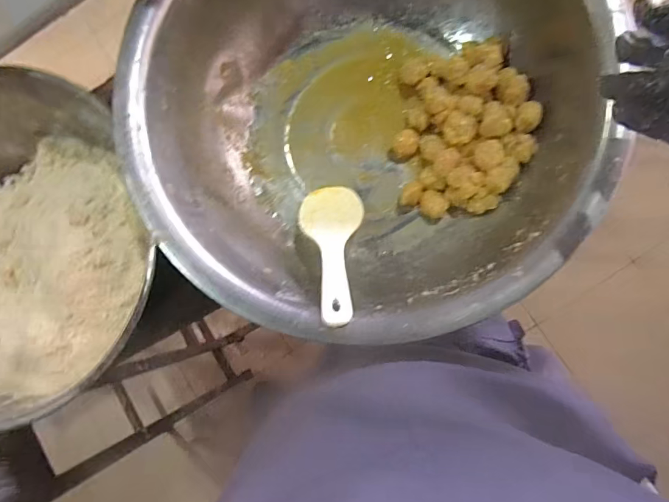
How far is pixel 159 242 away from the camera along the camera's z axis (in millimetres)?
348

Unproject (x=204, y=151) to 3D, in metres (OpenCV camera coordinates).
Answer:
(-0.134, -0.103, 0.437)

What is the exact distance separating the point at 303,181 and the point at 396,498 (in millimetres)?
347

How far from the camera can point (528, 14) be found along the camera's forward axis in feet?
1.263

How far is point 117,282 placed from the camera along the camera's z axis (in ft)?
1.311

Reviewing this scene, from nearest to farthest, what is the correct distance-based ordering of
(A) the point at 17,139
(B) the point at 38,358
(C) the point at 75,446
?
(B) the point at 38,358 < (A) the point at 17,139 < (C) the point at 75,446

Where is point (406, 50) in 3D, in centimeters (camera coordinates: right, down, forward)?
(7.9, -21.8, 46.1)

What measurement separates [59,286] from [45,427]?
1037 millimetres

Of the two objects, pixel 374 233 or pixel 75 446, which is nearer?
pixel 374 233

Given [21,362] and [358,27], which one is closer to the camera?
[21,362]

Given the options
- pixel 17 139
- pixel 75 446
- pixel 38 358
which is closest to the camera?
pixel 38 358

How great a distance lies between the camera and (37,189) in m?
0.455

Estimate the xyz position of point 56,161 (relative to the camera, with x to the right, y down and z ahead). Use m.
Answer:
(-0.302, -0.098, 0.460)

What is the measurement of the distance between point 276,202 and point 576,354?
0.907 meters

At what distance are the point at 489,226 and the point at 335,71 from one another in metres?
0.242

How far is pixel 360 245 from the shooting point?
448mm

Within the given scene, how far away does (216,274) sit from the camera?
341 millimetres

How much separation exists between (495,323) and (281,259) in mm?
225

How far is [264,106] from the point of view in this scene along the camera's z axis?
47.5cm

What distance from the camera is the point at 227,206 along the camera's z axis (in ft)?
1.424

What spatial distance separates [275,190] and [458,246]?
0.202 m

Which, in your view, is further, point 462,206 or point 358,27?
point 358,27

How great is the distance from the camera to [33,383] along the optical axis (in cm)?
38.9
